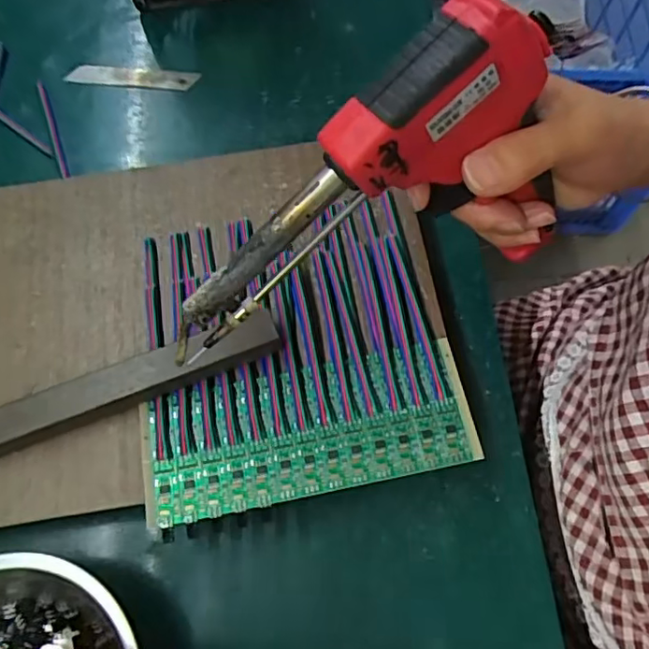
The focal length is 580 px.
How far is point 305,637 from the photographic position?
0.942 ft

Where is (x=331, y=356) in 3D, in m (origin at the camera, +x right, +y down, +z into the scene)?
(0.004, 0.017, 0.307)

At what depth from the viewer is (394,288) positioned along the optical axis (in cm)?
32.2

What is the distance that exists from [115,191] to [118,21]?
19.1cm

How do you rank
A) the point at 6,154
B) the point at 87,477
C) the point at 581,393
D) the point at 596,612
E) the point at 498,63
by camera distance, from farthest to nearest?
the point at 6,154 → the point at 581,393 → the point at 596,612 → the point at 87,477 → the point at 498,63

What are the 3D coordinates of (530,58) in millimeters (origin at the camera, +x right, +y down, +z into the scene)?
(78, -101, 220)

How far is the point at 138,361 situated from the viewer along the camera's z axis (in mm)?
292

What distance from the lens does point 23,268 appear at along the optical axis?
335 millimetres

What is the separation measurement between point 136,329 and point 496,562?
227 mm

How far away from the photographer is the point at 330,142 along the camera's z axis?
0.717 feet

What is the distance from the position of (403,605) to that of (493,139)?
226 millimetres

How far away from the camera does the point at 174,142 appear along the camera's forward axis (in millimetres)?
417

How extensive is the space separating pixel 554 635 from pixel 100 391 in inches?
9.92

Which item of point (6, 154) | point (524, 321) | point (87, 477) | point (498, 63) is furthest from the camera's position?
point (524, 321)

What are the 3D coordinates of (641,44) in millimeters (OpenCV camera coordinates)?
(585, -516, 1065)

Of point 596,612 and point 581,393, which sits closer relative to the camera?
point 596,612

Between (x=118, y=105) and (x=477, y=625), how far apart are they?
1.341 feet

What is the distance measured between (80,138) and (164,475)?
0.263 m

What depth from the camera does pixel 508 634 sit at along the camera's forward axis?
28.2 centimetres

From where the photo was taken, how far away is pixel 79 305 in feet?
1.067

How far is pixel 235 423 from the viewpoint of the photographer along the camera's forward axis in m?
0.296

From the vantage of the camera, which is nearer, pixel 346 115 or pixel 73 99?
pixel 346 115

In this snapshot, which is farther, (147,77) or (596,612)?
(147,77)
